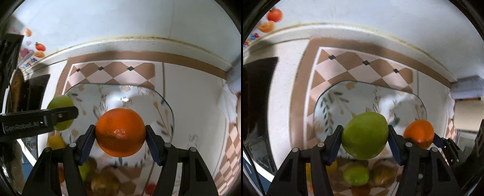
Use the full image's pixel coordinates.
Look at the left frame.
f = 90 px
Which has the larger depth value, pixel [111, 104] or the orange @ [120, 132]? pixel [111, 104]
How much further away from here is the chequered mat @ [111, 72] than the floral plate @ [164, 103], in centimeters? 5.4
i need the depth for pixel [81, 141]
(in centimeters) 7.6
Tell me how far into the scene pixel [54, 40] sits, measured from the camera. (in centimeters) 21.6
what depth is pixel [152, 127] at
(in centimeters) 16.6
